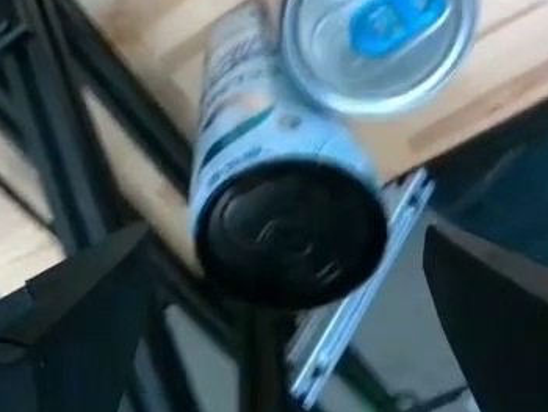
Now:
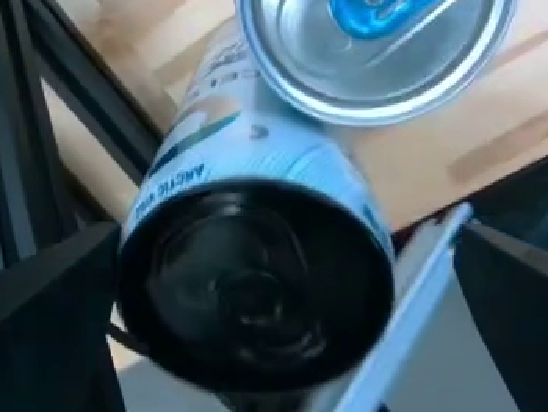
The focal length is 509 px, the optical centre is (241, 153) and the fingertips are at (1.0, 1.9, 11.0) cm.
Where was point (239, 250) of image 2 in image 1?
[284, 209]
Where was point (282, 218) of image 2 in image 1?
[314, 186]
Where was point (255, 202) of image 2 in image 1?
[296, 175]
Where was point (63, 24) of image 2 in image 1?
[82, 15]
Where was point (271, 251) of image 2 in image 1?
[306, 209]
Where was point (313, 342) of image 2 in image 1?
[333, 269]
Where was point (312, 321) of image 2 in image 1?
[332, 255]
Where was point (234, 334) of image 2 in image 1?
[279, 266]
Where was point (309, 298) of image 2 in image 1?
[331, 240]
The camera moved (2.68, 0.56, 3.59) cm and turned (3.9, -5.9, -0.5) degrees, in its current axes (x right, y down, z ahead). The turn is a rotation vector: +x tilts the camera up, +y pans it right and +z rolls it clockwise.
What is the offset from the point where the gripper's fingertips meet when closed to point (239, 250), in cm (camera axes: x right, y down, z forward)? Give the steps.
Same point in image 1: (284, 209)
Lens distortion: small
Corrected for the turn = (284, 209) rotated by (-3.9, 5.9, 0.5) degrees = (338, 246)
Parallax in x = 338 - 239 = 99 px
Pixels from centre = 338 - 241 = 97 px
Depth = (focal length * move right - pixels from centre * move ahead) / parallax = (509 * 2.68 - 97 * 3.59) / 99 = (1364.12 - 348.23) / 99 = 1015.89 / 99 = 10.3 cm
Right of the camera = (x - centre x) * depth / focal length = (239 - 241) * 10.3 / 509 = 0.0 cm
Down from the camera = (y - centre y) * depth / focal length = (250 - 153) * 10.3 / 509 = 2.0 cm
Offset = (right, down, depth) - fingertips = (0.0, 2.0, 10.3) - (1.0, 1.9, 11.0) = (-1.0, 0.1, -0.7) cm
Between the fingers? yes
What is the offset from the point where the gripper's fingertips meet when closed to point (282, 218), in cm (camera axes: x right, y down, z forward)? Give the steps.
Same point in image 1: (314, 186)
Lens distortion: small
Corrected for the turn = (314, 186) rotated by (-3.9, 5.9, 0.5) degrees = (369, 223)
Parallax in x = 369 - 282 = 87 px
Pixels from centre = 369 - 241 = 128 px
Depth = (focal length * move right - pixels from centre * move ahead) / parallax = (509 * 2.68 - 128 * 3.59) / 87 = (1364.12 - 459.52) / 87 = 904.6 / 87 = 10.4 cm
Right of the camera = (x - centre x) * depth / focal length = (282 - 241) * 10.4 / 509 = 0.8 cm
Down from the camera = (y - centre y) * depth / focal length = (218 - 153) * 10.4 / 509 = 1.3 cm
Offset = (right, down, depth) - fingertips = (0.8, 1.3, 10.4) - (1.0, 1.9, 11.0) = (-0.2, -0.6, -0.6) cm
Between the fingers? yes
